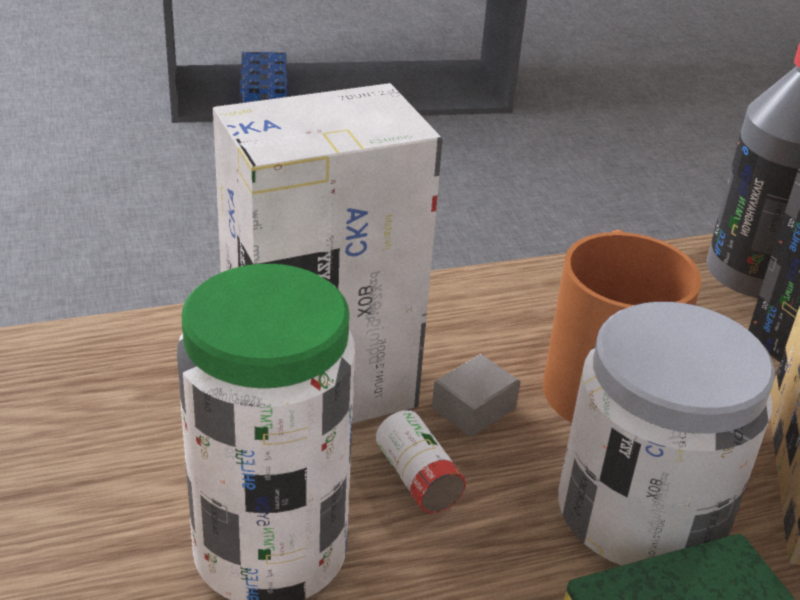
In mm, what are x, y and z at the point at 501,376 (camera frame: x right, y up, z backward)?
(56, -42, -597)

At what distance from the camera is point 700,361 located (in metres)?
0.483

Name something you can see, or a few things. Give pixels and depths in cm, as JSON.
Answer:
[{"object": "battery", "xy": [420, 461], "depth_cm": 53.7}]

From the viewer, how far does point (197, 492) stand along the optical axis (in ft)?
1.511

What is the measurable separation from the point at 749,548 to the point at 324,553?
0.194m

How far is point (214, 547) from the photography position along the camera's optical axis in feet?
1.546

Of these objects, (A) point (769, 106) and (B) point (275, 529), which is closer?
(B) point (275, 529)

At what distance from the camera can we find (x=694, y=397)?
1.519 ft

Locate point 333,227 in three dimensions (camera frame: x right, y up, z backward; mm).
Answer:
(-31, 34, -510)

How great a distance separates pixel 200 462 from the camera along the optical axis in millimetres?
446

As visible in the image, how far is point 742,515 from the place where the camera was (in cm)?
55.4

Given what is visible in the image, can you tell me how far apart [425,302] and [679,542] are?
0.560ft

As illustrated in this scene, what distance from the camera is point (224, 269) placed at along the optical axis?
1.854 feet

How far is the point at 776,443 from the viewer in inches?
23.27

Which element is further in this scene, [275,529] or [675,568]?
[675,568]

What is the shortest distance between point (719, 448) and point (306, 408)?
18.0 centimetres

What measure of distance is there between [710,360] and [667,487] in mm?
59

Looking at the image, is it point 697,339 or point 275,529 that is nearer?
point 275,529
